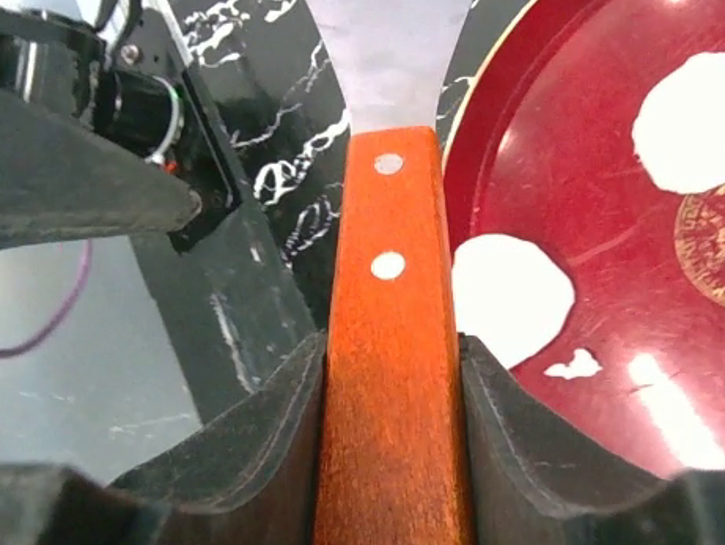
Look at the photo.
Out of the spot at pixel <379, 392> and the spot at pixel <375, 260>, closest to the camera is the spot at pixel <379, 392>.
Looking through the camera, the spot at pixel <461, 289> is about 0.343 m away.
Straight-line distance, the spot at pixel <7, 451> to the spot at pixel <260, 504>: 0.661 m.
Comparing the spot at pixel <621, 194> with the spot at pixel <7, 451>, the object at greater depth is the spot at pixel <7, 451>.
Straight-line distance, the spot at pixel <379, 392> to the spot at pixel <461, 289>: 0.232 m.
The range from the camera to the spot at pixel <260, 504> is 0.066 m.
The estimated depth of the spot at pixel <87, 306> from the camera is 0.572 m.
